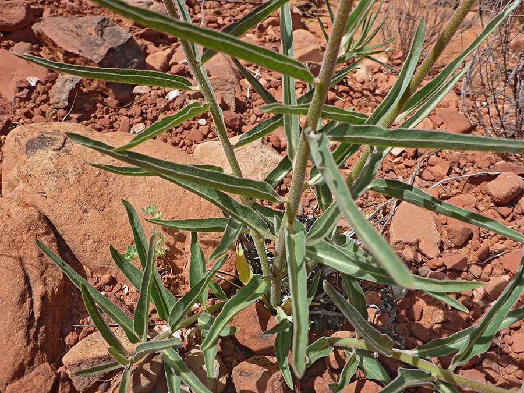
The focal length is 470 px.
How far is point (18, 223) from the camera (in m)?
0.31
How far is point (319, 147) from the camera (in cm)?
18.0
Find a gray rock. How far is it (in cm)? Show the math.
Location: (92, 46)
Endpoints: (39, 21), (144, 68)
Size in pixels = √((144 - 39)² + (68 - 21)²) = 115 px
Physical size ≈ 10.7 cm
Depth = focal length × physical size / size in pixels = 470 × 10.7 / 115 = 43.7 cm
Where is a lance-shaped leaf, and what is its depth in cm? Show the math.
Location: (184, 171)
Endpoints: (66, 133), (279, 197)
Size in pixels = √((279 - 66)² + (197 - 133)²) = 222 px
Physical size ≈ 9.3 cm
Depth = focal length × physical size / size in pixels = 470 × 9.3 / 222 = 19.7 cm
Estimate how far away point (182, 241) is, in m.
0.34
